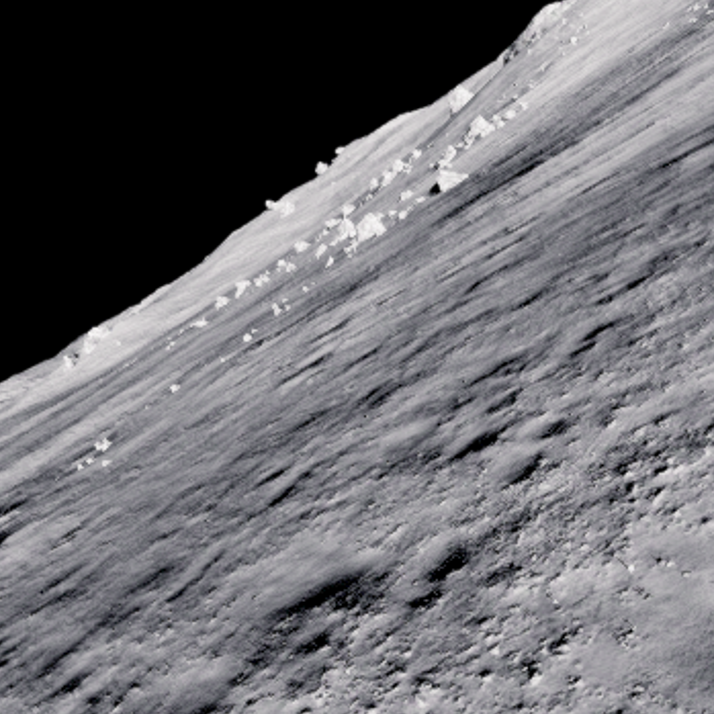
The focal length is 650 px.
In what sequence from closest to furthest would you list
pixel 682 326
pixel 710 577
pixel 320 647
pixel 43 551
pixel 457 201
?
pixel 710 577
pixel 320 647
pixel 682 326
pixel 43 551
pixel 457 201

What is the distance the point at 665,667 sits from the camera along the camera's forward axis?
13.6ft

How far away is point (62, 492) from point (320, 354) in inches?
459

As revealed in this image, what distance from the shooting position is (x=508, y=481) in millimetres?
6748

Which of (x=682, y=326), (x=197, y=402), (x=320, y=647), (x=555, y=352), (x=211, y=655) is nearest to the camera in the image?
(x=320, y=647)

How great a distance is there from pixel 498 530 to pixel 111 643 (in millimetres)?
5444

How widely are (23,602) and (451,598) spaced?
10609 mm

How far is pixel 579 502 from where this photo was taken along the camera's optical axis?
5.89m

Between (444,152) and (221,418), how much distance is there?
156 feet

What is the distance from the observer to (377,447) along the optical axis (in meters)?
9.34

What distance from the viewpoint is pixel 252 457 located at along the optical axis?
1239cm

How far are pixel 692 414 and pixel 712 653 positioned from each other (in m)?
2.55

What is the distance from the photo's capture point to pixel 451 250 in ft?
67.0

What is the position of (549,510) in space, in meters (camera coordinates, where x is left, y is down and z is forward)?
(-1.58, 1.30, 6.01)

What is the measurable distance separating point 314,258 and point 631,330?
45.7 meters

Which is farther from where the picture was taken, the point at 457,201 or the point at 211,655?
the point at 457,201

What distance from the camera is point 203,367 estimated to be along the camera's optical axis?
99.6 feet

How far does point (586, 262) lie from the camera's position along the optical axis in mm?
11567

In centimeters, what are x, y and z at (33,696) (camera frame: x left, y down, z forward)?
(425, 444, 820)

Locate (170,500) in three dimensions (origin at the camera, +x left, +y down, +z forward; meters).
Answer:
(3.86, 2.92, 13.07)

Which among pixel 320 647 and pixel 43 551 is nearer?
pixel 320 647

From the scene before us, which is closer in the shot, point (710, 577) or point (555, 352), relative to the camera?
point (710, 577)

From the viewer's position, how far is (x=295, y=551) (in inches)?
309
